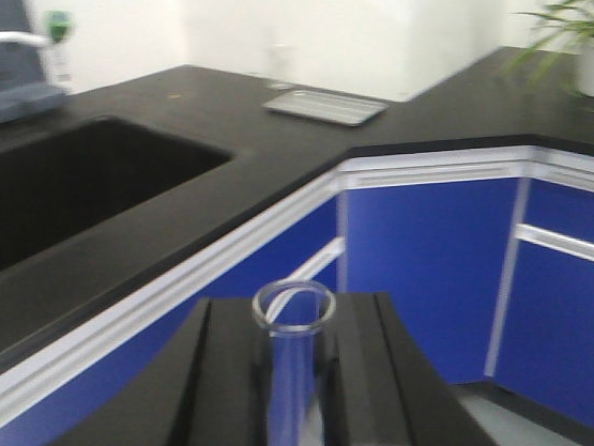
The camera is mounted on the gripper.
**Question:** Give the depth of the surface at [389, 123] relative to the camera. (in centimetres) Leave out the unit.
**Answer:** 107.3

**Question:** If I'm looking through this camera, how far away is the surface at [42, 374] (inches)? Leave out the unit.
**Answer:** 22.9

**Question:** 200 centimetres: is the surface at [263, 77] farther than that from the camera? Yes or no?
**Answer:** No

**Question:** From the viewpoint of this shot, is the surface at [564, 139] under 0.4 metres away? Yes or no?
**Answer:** No

